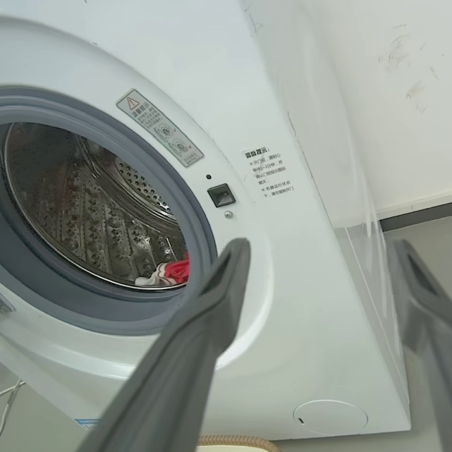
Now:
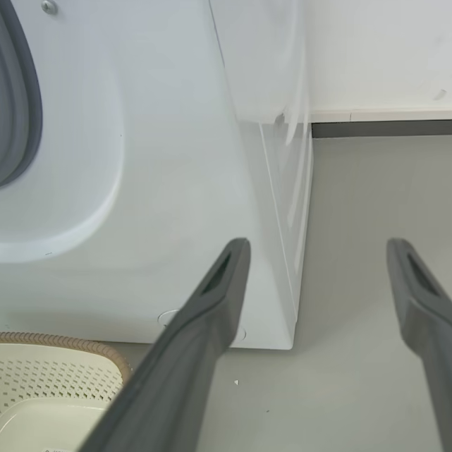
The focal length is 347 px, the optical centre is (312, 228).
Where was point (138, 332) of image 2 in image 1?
[277, 429]
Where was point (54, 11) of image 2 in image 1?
[231, 216]
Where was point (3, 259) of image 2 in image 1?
hidden
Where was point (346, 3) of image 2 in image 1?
[388, 127]
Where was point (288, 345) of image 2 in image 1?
[408, 426]
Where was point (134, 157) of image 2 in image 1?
[280, 289]
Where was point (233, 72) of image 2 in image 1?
[337, 226]
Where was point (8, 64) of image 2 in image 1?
[202, 248]
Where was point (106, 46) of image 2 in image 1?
[264, 230]
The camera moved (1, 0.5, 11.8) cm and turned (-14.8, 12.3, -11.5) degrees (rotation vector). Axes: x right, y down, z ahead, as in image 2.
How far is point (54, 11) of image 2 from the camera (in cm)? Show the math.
In image 1: (231, 216)
Lens distortion: too large to triangulate
Depth ≈ 19.8 cm
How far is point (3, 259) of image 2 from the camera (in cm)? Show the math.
In image 1: hidden, so can't triangulate
Depth ≈ 36.5 cm
